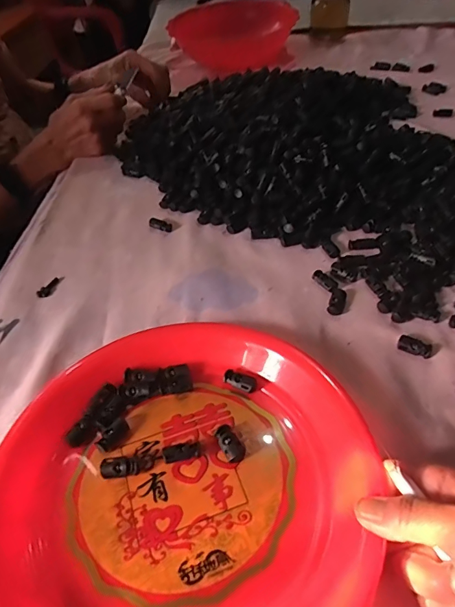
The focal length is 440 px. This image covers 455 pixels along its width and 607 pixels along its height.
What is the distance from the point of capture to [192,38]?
0.864m

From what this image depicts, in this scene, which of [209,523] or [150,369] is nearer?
[209,523]

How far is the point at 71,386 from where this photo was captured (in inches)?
14.00

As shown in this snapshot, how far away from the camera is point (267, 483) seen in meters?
0.301

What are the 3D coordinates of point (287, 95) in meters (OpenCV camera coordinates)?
(0.077, -0.267, 0.559)

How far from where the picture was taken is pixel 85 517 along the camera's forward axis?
0.294m

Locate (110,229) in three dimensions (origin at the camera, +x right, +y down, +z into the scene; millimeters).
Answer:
(-138, -88, 515)

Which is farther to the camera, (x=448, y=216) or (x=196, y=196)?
(x=196, y=196)

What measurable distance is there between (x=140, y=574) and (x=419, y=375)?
0.845 ft

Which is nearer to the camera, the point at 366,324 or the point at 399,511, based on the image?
the point at 399,511

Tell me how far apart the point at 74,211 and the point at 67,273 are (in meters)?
0.118

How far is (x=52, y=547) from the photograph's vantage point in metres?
0.282

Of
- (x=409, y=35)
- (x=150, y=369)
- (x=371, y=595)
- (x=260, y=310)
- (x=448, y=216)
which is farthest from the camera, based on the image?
(x=409, y=35)

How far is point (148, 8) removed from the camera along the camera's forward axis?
1.174 meters

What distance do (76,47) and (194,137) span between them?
93.4cm

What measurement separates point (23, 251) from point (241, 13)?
0.668 m

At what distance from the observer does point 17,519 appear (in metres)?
0.288

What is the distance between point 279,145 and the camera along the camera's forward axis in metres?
0.508

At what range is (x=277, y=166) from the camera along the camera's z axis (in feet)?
1.650

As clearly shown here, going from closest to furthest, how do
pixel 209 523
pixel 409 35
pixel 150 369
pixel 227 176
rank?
1. pixel 209 523
2. pixel 150 369
3. pixel 227 176
4. pixel 409 35

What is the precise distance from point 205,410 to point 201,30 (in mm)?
813

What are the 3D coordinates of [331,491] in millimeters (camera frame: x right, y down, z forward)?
(69, 124, 287)

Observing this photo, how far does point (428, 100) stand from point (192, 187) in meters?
0.419
